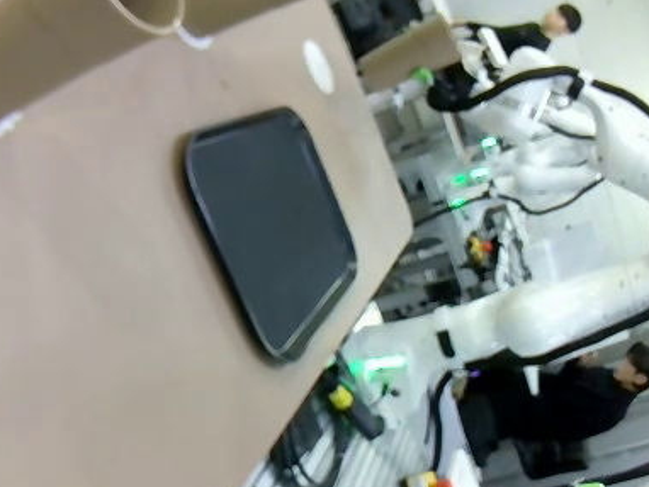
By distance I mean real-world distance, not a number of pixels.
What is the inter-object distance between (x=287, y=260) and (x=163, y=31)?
43.3 centimetres

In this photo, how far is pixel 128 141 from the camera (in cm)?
52.7

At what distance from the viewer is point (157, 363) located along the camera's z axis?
0.477 metres

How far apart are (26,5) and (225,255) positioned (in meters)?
0.331

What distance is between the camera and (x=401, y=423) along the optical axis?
1203 mm

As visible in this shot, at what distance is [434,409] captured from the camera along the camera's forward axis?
123.9cm

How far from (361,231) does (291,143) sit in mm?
215

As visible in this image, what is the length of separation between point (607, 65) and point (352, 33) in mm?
2259

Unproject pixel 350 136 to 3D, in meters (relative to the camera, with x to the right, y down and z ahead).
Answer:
(0.046, -0.192, 1.098)

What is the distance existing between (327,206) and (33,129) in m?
0.517

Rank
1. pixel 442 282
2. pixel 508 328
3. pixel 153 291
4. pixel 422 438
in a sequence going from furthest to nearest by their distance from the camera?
pixel 442 282
pixel 422 438
pixel 508 328
pixel 153 291

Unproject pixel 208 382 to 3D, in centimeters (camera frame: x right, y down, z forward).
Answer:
(-10.3, 12.1, 52.9)

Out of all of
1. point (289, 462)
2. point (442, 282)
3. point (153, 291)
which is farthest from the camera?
point (442, 282)

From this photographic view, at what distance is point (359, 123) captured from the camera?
1.163 meters

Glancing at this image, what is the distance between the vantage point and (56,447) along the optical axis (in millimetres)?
361

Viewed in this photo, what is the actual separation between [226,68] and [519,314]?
0.644 meters

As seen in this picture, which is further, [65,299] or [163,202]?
[163,202]

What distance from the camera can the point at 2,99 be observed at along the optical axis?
0.352m

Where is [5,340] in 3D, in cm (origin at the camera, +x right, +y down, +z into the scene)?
(-20.2, 5.8, 35.3)

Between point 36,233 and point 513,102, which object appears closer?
point 36,233

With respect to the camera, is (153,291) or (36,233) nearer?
(36,233)

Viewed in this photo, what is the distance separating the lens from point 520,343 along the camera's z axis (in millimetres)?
1039

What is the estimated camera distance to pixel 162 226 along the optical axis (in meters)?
0.537
